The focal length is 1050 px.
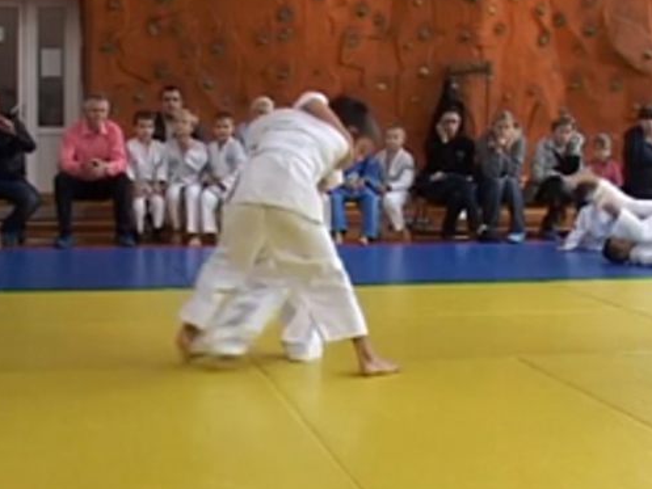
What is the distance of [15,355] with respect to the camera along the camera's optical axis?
14.4 feet

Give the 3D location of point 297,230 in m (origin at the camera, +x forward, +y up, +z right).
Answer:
(4.10, 0.06, -0.11)

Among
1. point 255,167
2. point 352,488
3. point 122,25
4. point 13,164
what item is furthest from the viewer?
point 122,25

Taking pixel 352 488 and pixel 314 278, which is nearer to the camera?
pixel 352 488

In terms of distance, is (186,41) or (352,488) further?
(186,41)

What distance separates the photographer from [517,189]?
932cm

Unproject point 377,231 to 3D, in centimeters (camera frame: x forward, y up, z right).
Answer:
(921, 12, 45)

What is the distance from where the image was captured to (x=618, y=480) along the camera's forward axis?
2.96 meters

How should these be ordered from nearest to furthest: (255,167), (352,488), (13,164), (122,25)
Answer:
(352,488) → (255,167) → (13,164) → (122,25)

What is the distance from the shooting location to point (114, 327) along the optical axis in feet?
16.6

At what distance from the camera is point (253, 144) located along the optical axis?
14.0 feet

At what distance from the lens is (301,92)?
39.1ft

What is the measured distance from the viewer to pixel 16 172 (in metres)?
8.44

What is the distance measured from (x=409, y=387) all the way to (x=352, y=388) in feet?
0.71

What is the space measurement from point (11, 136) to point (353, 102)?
15.7ft

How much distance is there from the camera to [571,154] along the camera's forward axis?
388 inches

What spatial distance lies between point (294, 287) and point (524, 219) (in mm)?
5655

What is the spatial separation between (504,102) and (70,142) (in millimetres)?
5748

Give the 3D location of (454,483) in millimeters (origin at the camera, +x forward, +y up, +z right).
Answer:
(2908, -655, 352)

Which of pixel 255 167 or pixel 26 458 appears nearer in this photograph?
pixel 26 458

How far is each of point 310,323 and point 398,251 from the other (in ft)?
13.0

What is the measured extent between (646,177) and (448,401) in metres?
6.45

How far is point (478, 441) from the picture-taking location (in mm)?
3298
